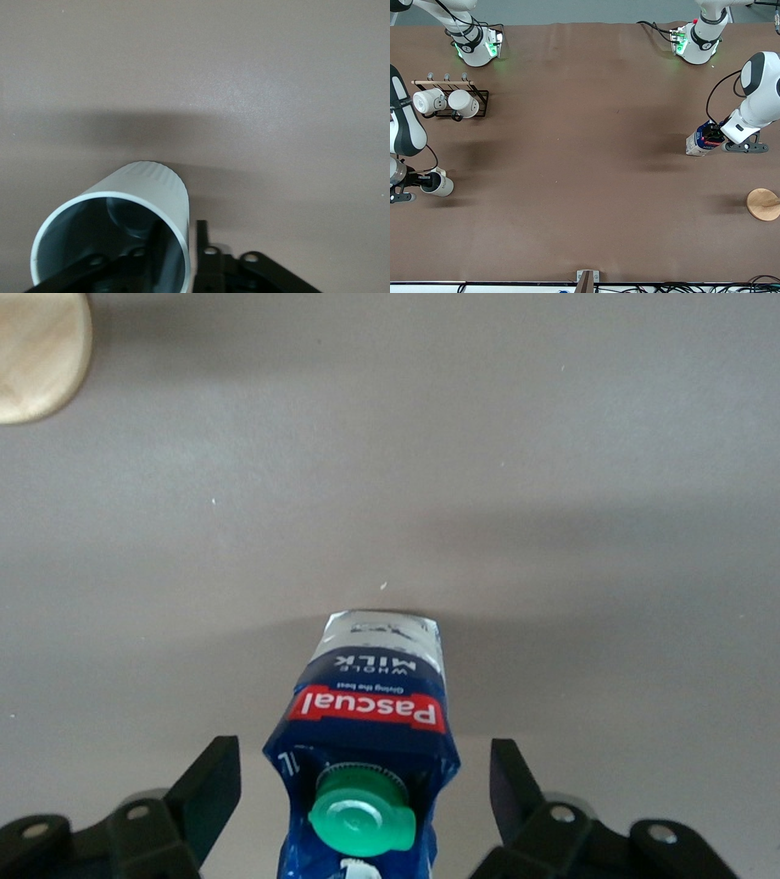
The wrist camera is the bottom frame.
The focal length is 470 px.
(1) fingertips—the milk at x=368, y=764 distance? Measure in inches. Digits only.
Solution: 0.5
